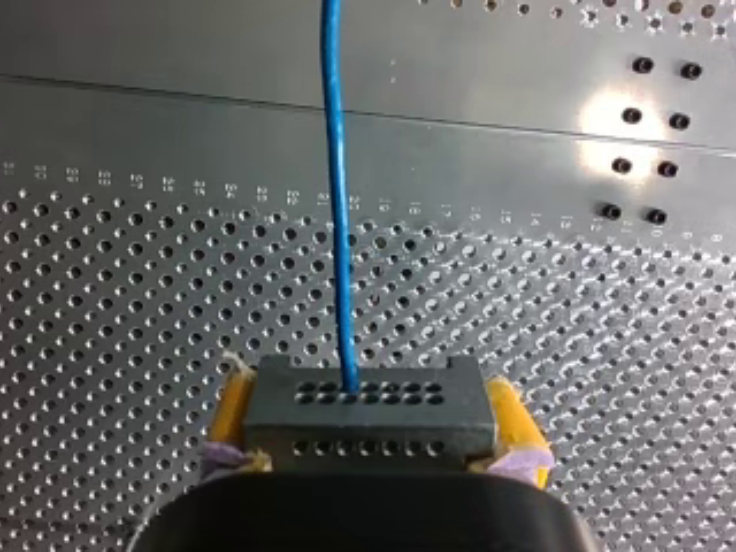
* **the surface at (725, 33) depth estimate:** 16.7 in
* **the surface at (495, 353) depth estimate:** 19.0 in
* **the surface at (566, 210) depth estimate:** 17.8 in
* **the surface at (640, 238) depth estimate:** 18.1 in
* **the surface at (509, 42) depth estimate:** 16.7 in
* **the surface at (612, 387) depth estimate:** 19.3 in
